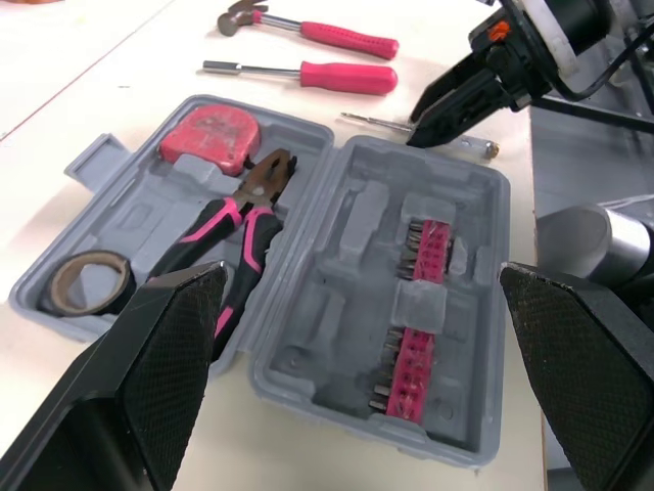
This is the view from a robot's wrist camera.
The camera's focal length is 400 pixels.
camera depth of the spot at pixel column 353, row 437 (millimeters): 182
camera depth of the spot at pixel column 416, row 451 (millimeters): 170
camera depth of the spot at pixel column 69, row 324 (millimeters): 195
camera depth of the spot at pixel column 511, row 233 (millimeters): 270
camera depth of the spot at pixel column 126, row 186 (millimeters): 254
